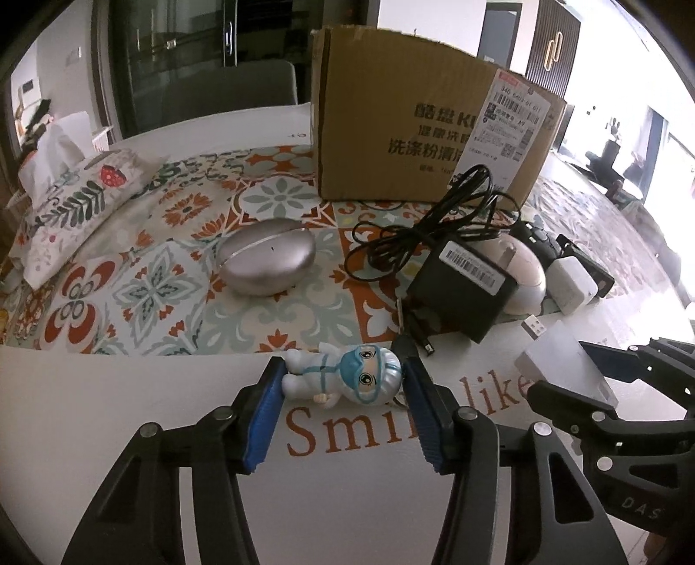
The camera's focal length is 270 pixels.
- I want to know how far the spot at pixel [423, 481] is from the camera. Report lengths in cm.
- 10.1 centimeters
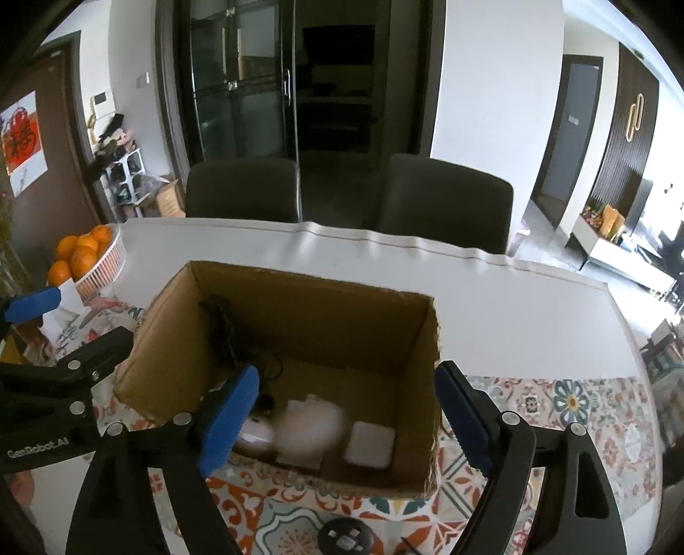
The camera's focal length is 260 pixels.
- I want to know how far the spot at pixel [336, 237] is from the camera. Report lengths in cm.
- 52.1 centimeters
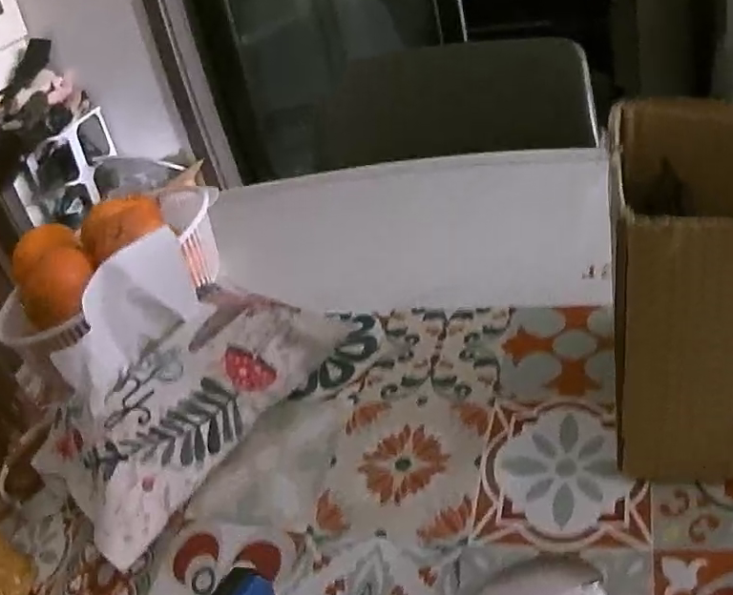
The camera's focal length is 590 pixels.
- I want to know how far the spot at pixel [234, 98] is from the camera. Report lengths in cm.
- 176.9 centimeters
